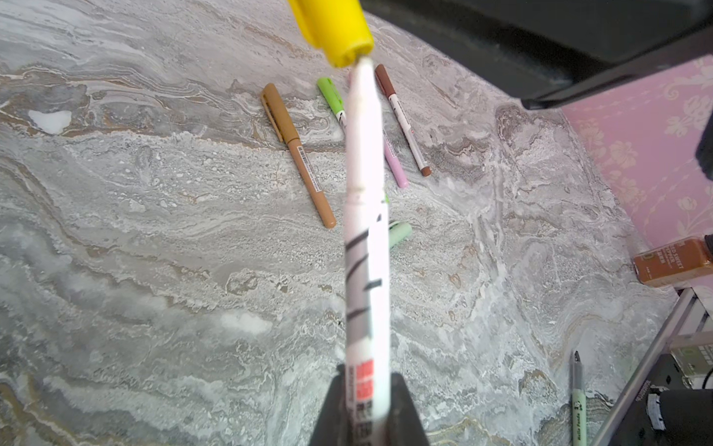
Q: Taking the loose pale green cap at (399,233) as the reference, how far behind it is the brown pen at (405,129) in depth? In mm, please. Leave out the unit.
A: 64
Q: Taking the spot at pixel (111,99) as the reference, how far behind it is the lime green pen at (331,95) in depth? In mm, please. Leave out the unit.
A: 89
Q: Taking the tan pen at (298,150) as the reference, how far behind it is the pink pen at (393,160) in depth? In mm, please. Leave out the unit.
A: 50
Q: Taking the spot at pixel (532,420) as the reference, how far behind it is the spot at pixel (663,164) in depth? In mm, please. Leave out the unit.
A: 248
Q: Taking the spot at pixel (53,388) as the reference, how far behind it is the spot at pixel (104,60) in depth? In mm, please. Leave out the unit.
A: 72
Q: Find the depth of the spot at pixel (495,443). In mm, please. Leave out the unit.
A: 286
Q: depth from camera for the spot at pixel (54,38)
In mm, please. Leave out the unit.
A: 245
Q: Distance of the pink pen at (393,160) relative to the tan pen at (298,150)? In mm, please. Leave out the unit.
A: 103
